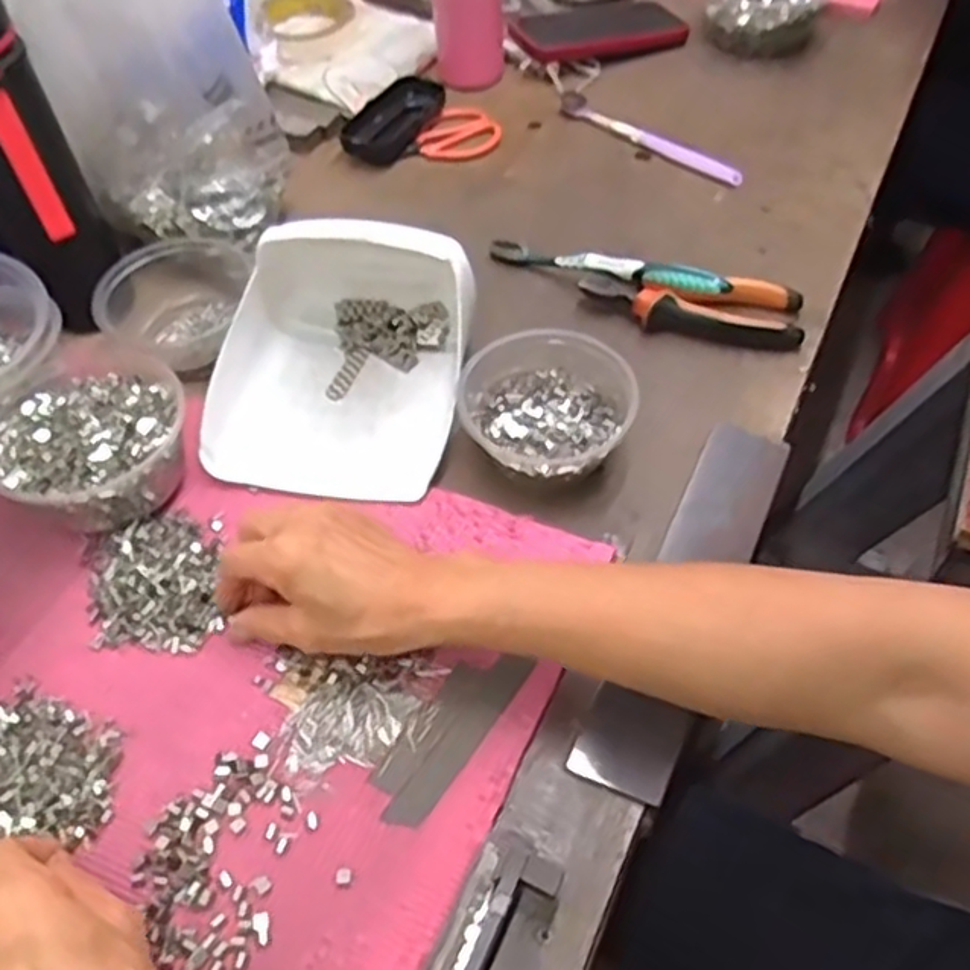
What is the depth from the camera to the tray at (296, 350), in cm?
57.2
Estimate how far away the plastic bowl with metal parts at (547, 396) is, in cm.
55.9
